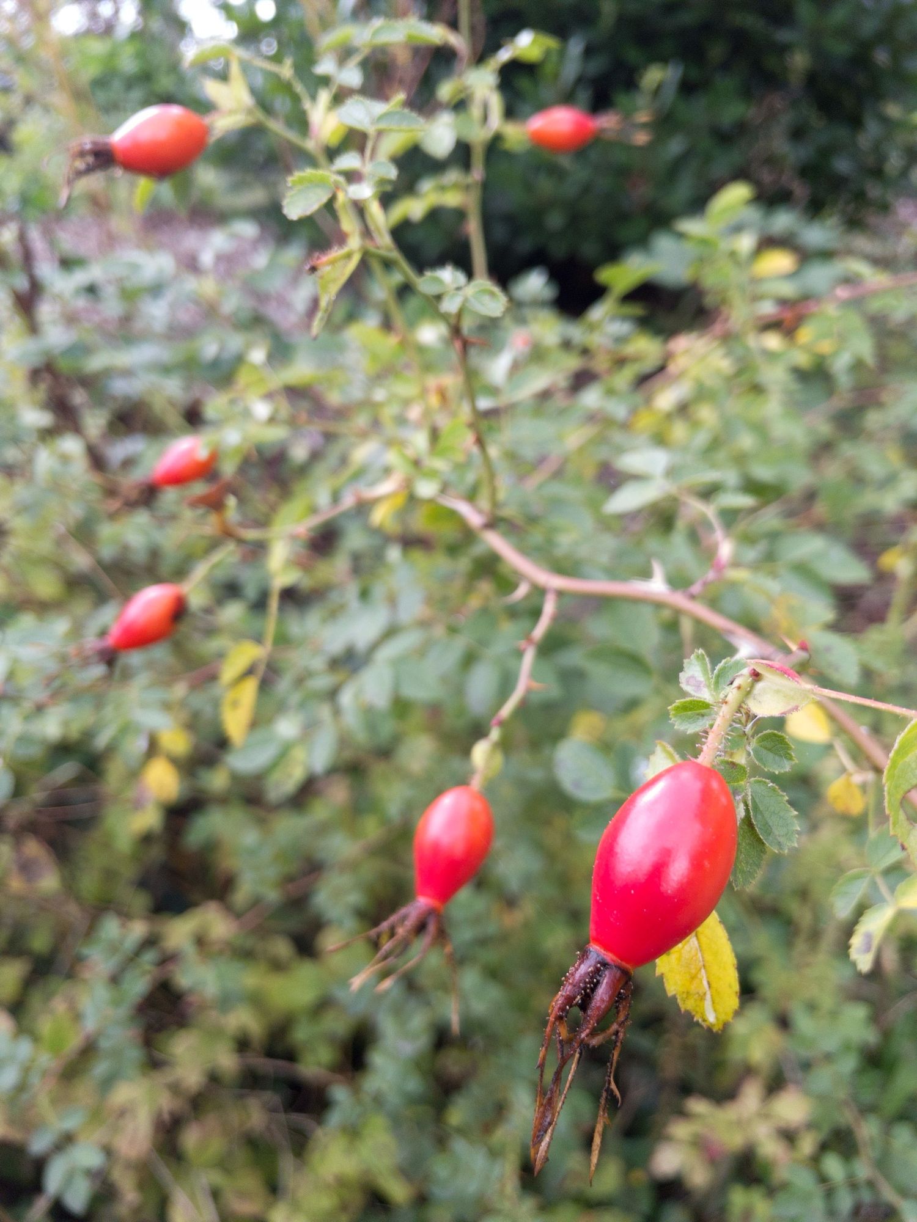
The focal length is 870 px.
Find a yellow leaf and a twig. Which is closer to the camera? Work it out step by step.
Yellow leaf: at (703, 974), depth ≈ 9.4 cm
Twig: at (654, 599), depth ≈ 13.5 cm
Depths: 9.4 < 13.5
Answer: yellow leaf
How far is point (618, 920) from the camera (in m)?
0.09
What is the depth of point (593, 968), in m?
0.09
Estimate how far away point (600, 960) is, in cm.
9.3
